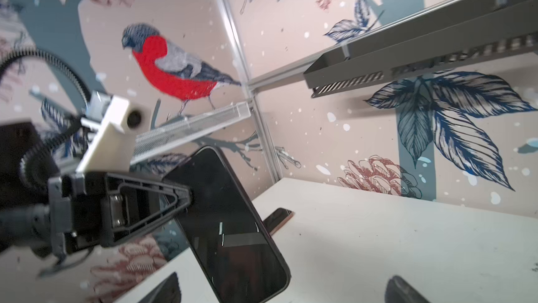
Compared with the fingertips, the black phone at [235, 250] sits off to the side by 43 millimeters to the left.
For the fingertips to be even with the black phone at [235, 250], the arm must advance 83 millimeters.
